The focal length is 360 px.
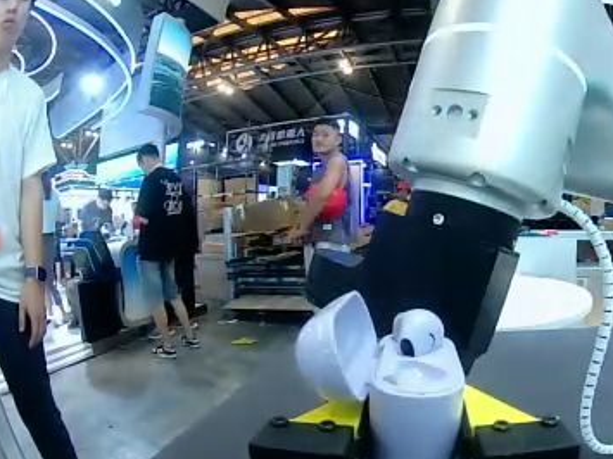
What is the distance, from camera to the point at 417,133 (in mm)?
154

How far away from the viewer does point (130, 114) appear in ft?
12.548

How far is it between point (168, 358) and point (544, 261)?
7.929 ft

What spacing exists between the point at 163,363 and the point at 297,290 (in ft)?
4.598

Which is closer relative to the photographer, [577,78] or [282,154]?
[577,78]

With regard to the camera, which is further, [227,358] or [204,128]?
[204,128]

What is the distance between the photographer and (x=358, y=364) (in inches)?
3.64

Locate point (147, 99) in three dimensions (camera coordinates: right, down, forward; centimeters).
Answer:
(-150.3, -114.6, 292.8)

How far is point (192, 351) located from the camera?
252.6 centimetres

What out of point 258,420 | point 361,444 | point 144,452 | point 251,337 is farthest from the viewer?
point 251,337

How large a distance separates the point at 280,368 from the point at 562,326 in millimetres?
641

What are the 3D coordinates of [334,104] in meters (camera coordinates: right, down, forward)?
(0.398, -2.195, 6.154)

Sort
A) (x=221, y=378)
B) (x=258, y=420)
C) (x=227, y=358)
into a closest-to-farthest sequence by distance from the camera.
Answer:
(x=258, y=420) → (x=221, y=378) → (x=227, y=358)

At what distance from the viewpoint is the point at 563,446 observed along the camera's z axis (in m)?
0.053

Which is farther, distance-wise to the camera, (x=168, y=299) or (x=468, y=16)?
(x=168, y=299)

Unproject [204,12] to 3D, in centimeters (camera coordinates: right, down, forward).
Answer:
(-129.2, -233.3, 341.3)

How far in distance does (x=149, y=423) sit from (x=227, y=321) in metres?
1.857

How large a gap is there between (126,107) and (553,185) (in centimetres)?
459.3

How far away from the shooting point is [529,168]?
13.0 centimetres

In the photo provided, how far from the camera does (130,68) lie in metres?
3.489

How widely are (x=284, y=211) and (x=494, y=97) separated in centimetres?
321.3

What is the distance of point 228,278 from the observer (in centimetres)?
351.4

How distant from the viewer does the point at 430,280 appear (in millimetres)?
156
